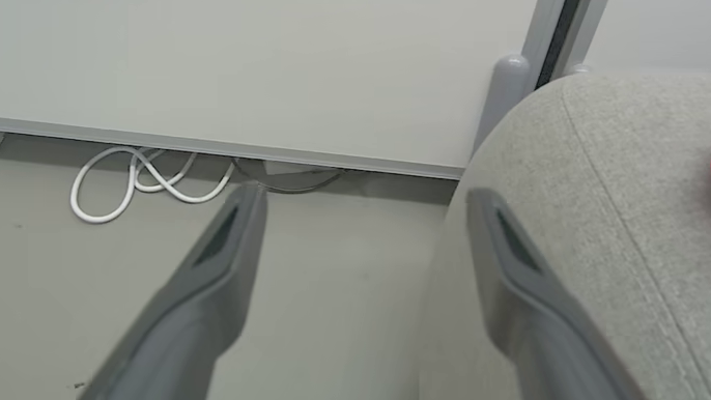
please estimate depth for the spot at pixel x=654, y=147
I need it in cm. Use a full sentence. In camera coordinates, the spot at pixel x=654, y=147 has a depth of 21.9 centimetres.
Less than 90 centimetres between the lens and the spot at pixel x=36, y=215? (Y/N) Y
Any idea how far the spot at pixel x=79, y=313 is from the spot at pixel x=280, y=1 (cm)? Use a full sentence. The direct distance between the spot at pixel x=79, y=313 and the spot at pixel x=280, y=1 works out to 38.6 centimetres.
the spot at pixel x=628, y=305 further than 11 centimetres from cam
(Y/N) Y
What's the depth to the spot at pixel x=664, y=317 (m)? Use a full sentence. The spot at pixel x=664, y=317 is at a depth of 0.156 metres.
